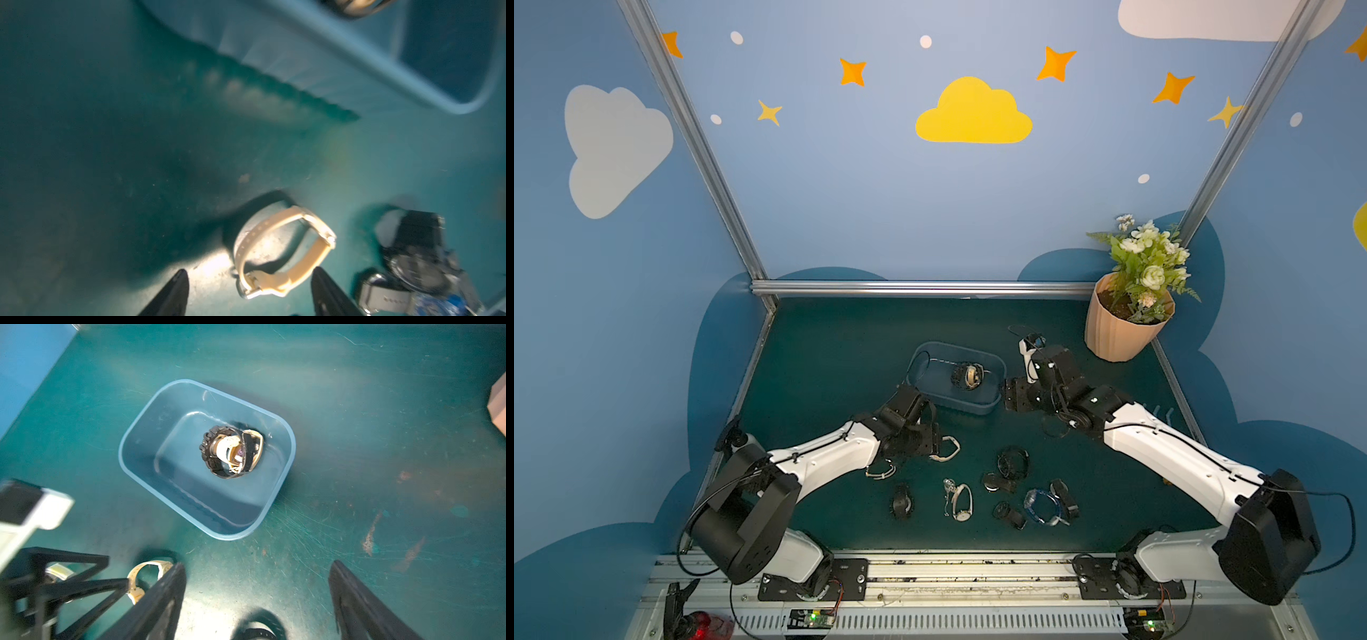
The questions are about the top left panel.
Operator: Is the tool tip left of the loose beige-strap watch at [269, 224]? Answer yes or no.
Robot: Yes
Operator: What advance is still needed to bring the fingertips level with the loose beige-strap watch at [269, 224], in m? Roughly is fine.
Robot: I'd say 0.03 meters.
